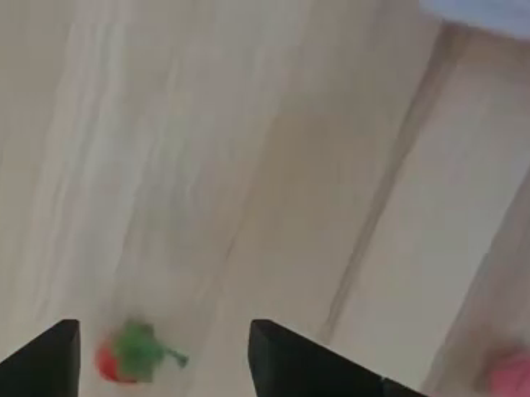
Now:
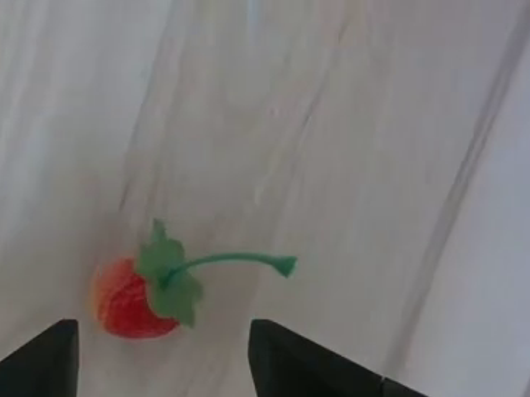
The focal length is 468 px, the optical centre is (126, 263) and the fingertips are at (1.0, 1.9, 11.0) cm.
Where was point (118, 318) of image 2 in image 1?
[113, 371]
